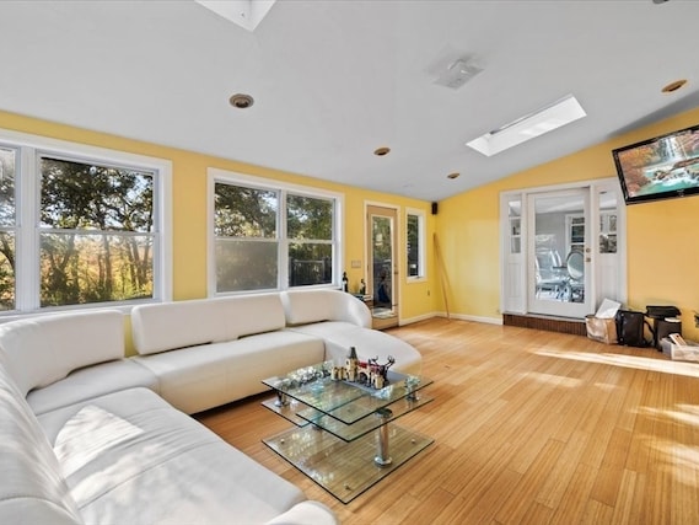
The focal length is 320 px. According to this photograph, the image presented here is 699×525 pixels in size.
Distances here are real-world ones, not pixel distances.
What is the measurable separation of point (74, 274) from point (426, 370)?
11.1 ft

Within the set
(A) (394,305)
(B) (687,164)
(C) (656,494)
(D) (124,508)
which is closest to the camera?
(D) (124,508)

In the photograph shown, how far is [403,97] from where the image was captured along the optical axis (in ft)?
9.30

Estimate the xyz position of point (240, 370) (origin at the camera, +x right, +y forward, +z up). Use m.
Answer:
(-0.87, 2.54, -0.86)

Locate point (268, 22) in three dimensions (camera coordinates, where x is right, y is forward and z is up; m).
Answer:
(-0.48, 1.89, 1.41)

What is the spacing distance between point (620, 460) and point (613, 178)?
408 centimetres

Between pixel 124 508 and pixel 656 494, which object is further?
pixel 656 494

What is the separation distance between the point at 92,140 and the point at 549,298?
6.12 m

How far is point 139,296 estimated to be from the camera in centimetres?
294

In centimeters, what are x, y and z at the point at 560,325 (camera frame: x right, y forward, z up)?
(321, 499, -95)

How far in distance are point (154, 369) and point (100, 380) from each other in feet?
1.01

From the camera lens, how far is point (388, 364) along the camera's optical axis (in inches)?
87.6

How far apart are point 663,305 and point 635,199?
55.8 inches

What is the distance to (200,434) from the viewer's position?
1.47 m

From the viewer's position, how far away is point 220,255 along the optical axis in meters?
3.46

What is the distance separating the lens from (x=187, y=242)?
10.3 feet

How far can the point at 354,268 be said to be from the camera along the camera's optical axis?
488 centimetres

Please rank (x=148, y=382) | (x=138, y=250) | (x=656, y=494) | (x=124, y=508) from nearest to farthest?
(x=124, y=508) → (x=656, y=494) → (x=148, y=382) → (x=138, y=250)

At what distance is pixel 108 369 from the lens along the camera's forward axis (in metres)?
2.20

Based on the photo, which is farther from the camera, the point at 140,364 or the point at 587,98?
the point at 587,98

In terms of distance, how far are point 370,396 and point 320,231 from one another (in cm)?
285

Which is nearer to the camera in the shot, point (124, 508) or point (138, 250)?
point (124, 508)

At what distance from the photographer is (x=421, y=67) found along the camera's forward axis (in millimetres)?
2466
